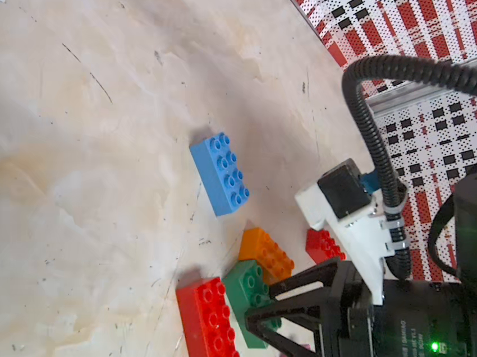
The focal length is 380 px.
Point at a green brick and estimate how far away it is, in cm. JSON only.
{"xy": [247, 290], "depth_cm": 31.8}
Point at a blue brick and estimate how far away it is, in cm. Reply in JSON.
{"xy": [213, 157], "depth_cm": 32.2}
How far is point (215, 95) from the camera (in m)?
0.379
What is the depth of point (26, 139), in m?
0.214
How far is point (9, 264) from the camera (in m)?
0.193
